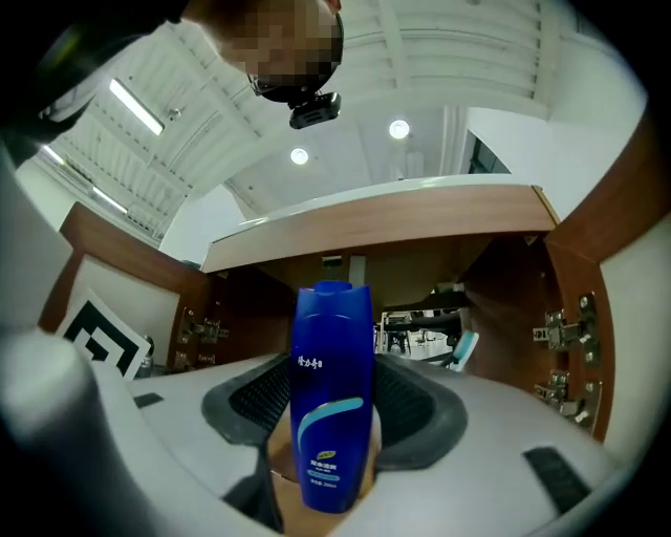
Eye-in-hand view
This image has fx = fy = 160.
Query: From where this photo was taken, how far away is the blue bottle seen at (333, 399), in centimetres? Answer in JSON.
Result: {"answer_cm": 7.5}
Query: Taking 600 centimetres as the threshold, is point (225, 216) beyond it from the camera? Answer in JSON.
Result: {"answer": false}
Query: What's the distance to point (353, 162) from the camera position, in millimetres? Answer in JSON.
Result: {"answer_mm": 4437}
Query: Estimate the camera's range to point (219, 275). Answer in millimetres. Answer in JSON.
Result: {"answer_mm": 300}
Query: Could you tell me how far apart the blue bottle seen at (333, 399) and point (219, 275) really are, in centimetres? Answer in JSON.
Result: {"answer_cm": 34.3}
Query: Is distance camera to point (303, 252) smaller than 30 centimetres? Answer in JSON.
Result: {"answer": true}
